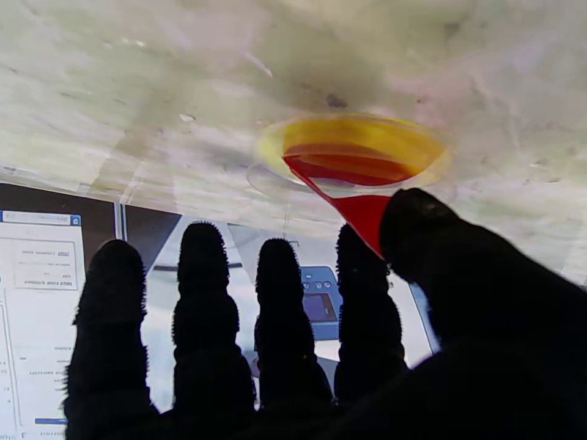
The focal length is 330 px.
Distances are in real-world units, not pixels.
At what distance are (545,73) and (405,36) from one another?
3.5cm

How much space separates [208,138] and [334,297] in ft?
1.181

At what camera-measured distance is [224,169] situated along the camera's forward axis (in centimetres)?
18.2

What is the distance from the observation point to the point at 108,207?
1.342 ft

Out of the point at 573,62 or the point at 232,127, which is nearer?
the point at 573,62

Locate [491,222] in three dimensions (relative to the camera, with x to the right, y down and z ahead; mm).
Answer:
(130, 2, 221)

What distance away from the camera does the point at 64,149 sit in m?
0.185

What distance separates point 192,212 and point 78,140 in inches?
7.42

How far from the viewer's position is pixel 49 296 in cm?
38.4

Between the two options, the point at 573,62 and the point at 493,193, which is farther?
the point at 493,193

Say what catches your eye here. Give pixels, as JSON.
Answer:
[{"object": "red filter paper", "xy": [359, 213]}, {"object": "clear culture dish", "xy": [420, 178]}]

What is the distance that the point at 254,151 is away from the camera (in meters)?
0.149

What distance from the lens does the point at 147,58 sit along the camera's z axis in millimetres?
91

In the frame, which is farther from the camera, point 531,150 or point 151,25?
point 531,150

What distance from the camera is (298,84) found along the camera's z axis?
0.310 feet

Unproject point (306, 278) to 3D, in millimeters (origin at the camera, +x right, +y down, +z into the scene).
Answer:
(17, 80, 457)

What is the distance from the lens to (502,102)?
0.091m
